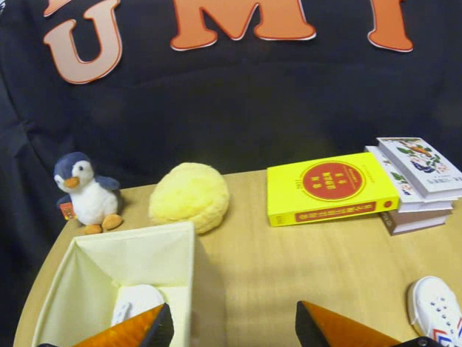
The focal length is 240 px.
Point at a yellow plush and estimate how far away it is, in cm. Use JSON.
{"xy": [192, 194], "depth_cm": 43.7}
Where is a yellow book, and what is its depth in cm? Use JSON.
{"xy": [337, 187], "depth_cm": 45.6}
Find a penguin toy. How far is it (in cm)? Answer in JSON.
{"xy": [90, 189], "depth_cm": 52.1}
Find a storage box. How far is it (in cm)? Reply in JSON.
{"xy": [152, 256], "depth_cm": 31.5}
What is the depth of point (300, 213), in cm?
44.7
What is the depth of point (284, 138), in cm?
64.4
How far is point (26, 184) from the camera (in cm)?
72.6
